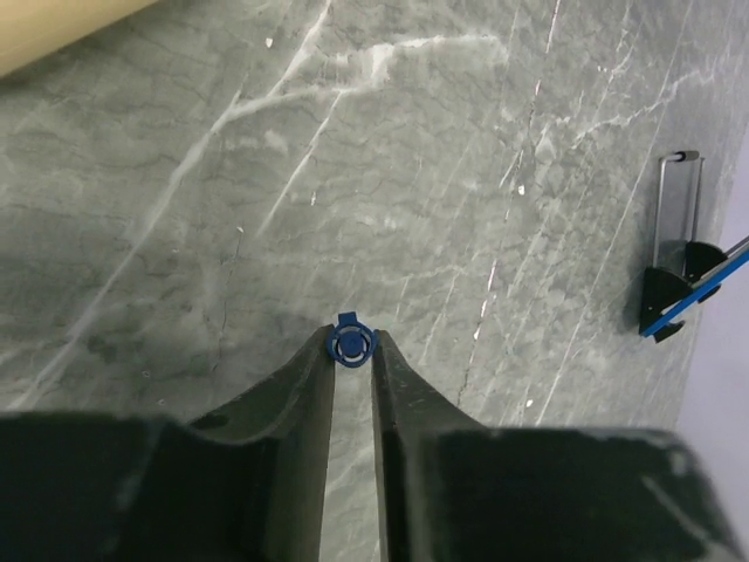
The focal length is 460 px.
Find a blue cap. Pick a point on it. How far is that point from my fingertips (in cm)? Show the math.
Where the fingertips would meet: pixel (354, 338), depth ≈ 14.9 cm
Blue cap: pixel (349, 342), depth ≈ 13.5 cm
Ahead = object depth - fingertip depth = 13.5 - 14.9 = -1.4 cm
Right of the fingertips ≈ -0.1 cm
Down from the fingertips ≈ 0.0 cm
Total distance = sqrt(ahead^2 + right^2 + down^2) = sqrt((-1.4)^2 + (-0.1)^2 + 0.0^2) = 1.4 cm
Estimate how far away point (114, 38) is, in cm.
11.2
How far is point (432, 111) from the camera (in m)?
0.195
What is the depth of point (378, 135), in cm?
17.7
